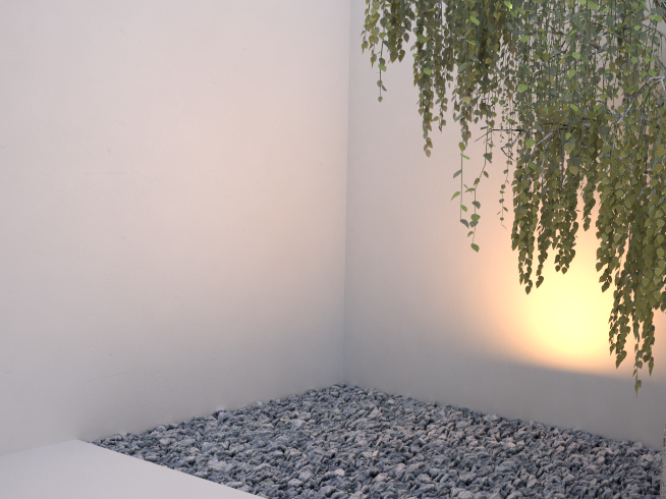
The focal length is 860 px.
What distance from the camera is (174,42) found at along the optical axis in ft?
14.1

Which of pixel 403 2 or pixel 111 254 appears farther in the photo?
pixel 111 254

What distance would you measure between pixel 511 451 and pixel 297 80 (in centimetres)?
226

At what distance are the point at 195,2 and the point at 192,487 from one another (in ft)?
7.22

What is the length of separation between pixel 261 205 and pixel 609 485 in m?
2.32

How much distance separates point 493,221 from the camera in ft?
14.0

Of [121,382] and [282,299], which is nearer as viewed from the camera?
[121,382]

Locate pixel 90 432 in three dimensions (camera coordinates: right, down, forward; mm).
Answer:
(-976, 793, 4150)

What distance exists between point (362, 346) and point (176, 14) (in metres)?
1.93

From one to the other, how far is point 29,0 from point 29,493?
6.13 ft

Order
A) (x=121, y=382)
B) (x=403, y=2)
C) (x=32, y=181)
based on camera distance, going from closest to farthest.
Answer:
(x=403, y=2)
(x=32, y=181)
(x=121, y=382)

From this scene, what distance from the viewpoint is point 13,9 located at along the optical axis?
3.84 m

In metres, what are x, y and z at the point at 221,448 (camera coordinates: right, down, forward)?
(-0.43, 0.85, 3.95)

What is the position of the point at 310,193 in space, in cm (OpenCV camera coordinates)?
(-11, -29, 485)

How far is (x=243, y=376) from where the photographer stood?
183 inches

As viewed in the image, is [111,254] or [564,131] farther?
[111,254]

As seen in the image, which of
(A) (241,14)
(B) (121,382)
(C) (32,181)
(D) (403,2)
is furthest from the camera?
(A) (241,14)

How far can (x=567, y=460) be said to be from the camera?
11.4 feet

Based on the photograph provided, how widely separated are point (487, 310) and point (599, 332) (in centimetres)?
67

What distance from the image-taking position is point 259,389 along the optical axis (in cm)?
472

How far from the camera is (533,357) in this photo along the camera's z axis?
4.11 m

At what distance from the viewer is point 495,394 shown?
429 cm

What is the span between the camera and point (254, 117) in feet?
15.1
